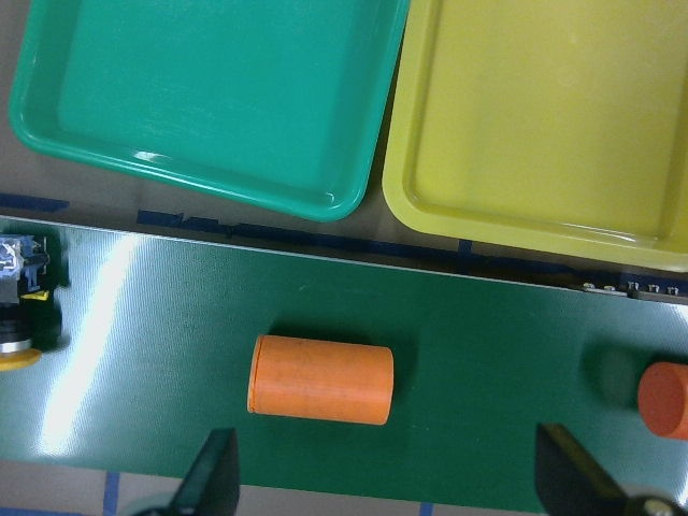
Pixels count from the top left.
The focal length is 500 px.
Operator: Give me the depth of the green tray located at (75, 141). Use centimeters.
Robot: 34.9
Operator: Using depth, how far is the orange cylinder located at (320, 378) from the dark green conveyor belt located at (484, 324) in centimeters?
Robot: 11.2
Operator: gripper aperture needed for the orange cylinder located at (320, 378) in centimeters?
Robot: 4.5
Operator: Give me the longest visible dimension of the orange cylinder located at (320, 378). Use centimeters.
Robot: 8.1
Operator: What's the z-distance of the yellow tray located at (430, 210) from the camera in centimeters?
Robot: 36.3
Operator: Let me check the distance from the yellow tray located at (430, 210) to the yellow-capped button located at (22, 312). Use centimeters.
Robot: 27.0
